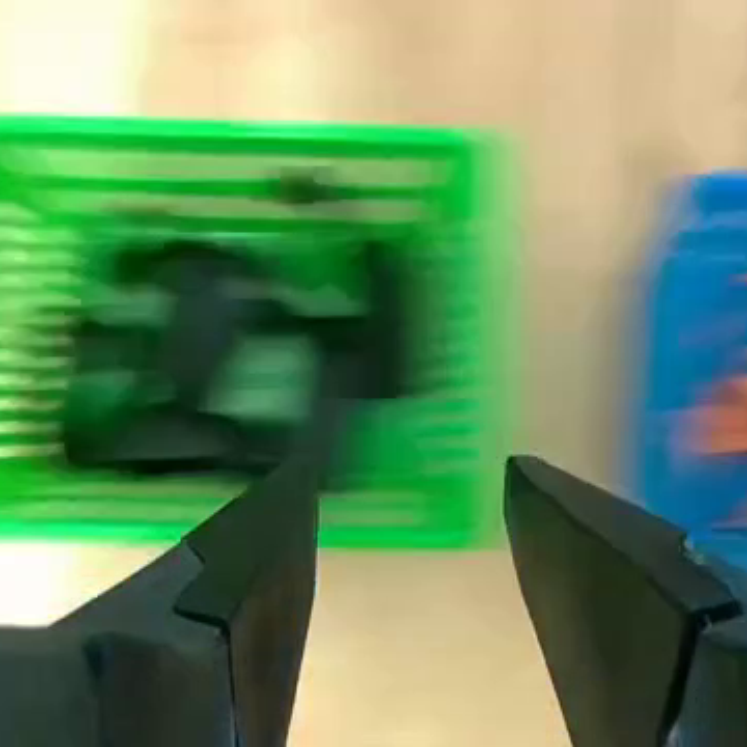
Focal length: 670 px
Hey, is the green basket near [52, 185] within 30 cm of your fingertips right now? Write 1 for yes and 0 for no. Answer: 1
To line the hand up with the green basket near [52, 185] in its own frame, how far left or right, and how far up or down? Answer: 10.1 cm left, 4.2 cm up
